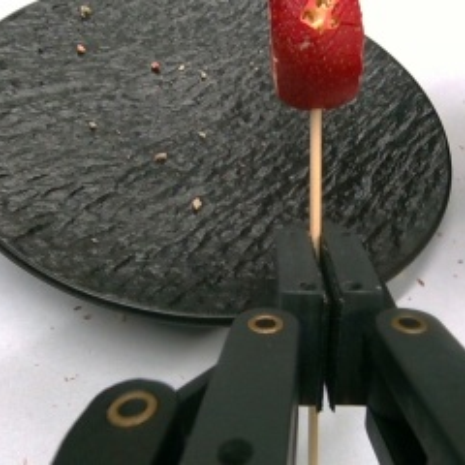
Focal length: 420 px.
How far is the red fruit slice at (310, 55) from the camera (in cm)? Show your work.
True size ≈ 1.8 cm
Opposite edges: (272, 55), (361, 55)
Apparent size = 361 - 272 = 89 px
Distance from the camera = focal length · true size / apparent size = 420 · 1.8 / 89 = 8.5 cm
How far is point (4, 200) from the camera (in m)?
0.135
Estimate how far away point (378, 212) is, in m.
0.168
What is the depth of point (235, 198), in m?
0.167
